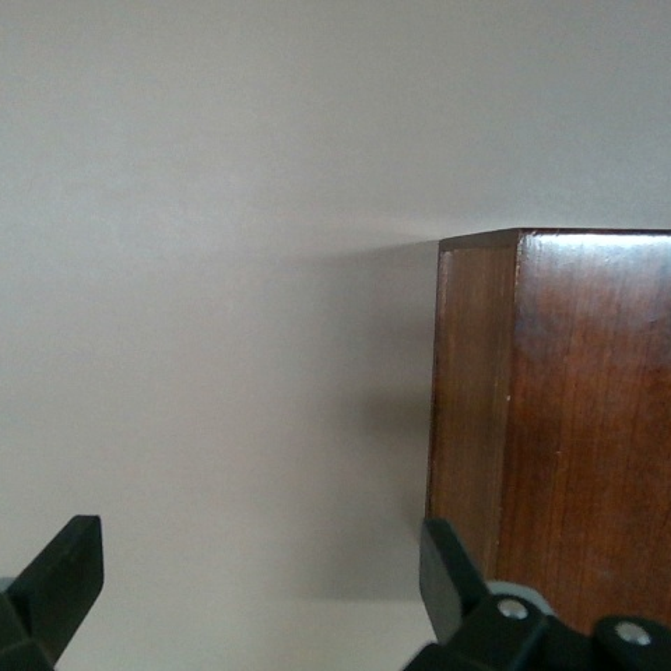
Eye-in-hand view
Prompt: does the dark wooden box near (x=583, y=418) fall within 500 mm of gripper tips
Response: Yes

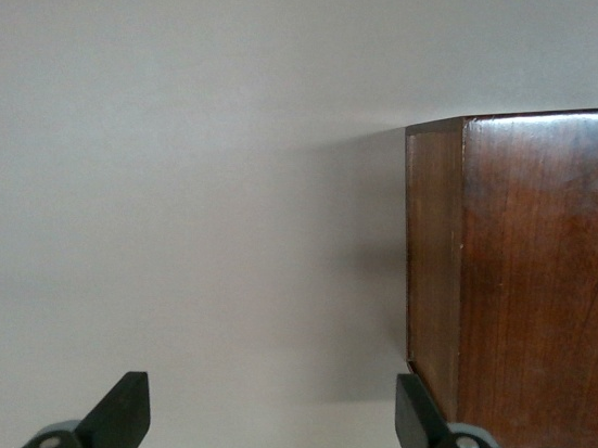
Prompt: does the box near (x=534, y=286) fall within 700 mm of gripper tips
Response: Yes

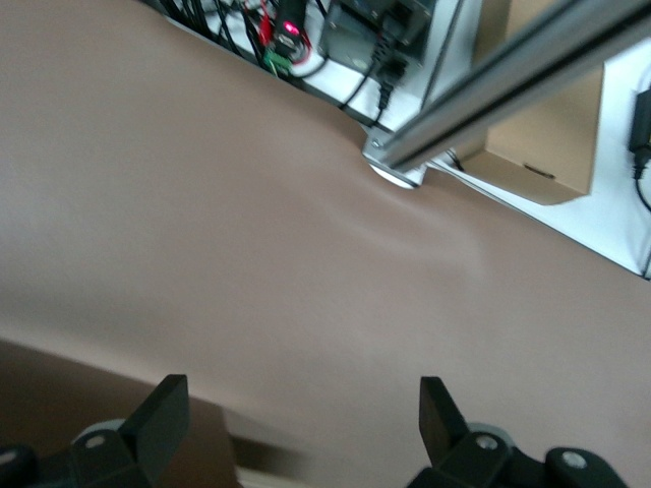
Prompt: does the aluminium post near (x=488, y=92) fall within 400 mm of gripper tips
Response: Yes

